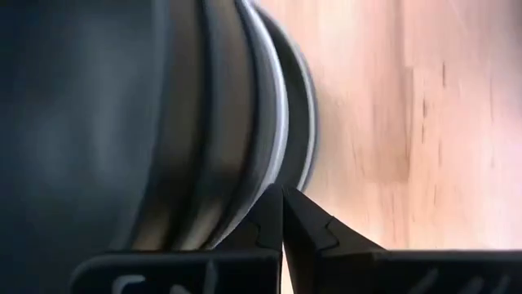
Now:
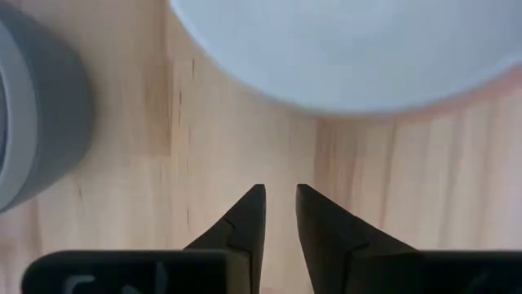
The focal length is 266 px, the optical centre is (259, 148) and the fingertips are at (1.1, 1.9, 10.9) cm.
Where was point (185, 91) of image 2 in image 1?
[431, 102]
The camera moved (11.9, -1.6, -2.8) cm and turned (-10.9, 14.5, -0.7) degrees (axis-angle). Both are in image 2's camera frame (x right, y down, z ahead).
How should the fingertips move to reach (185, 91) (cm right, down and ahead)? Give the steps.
Same point in image 1: (431, 102)
Lens distortion: small
Corrected for the turn = (431, 102) rotated by (10.9, -14.5, 0.7) degrees = (354, 58)
Disparity in x = 354 - 185 = 169 px
Pixels from centre = 354 - 259 = 95 px
Depth = (focal length · move right - pixels from centre · move ahead) / disparity = (266 · 11.9 - 95 · (-2.8)) / 169 = (3165.4 - (-266)) / 169 = 3431.4 / 169 = 20.3 cm
Right of the camera = (x - centre x) · depth / focal length = (185 - 259) · 20.3 / 266 = -5.6 cm
Down from the camera = (y - centre y) · depth / focal length = (91 - 148) · 20.3 / 266 = -4.4 cm
From the fingertips = (right, down, depth) - fingertips = (-5.6, -4.4, 20.3) - (1.1, 1.9, 10.9) = (-6.7, -6.3, 9.4) cm
Between the fingers? no
